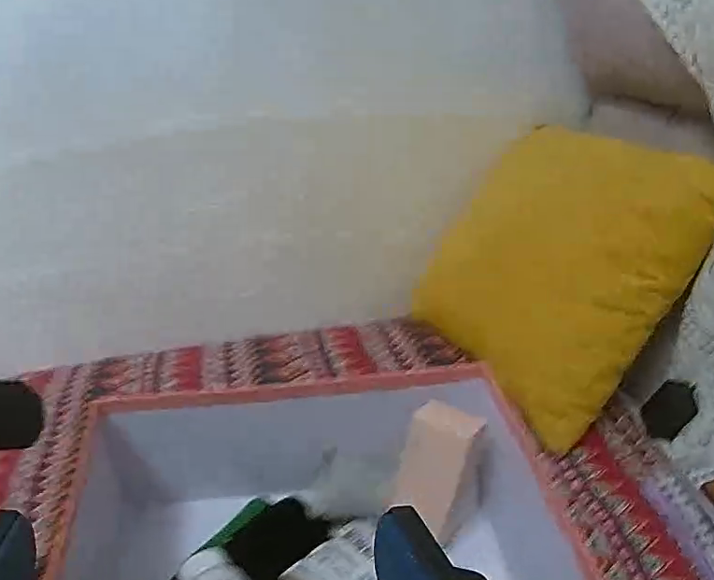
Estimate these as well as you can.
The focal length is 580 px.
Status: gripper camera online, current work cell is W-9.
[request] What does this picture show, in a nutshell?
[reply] It shows a robot gripper's view of an open box of small items on patterned fabric, with a yellow cushion nearby.
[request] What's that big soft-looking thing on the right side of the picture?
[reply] It's a yellow cushion.
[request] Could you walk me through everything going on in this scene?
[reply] An open box with a pink-orange rim and pale inside sits on a red patterned fabric, holding a peach block and a jumble of green, black and white items. A yellow cushion rests to the right, and a plain pale wall fills the background. Dark gripper tips show at the edges of the view.
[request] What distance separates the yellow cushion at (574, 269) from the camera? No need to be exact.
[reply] 24 inches
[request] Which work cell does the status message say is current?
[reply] The current work cell is W-9.
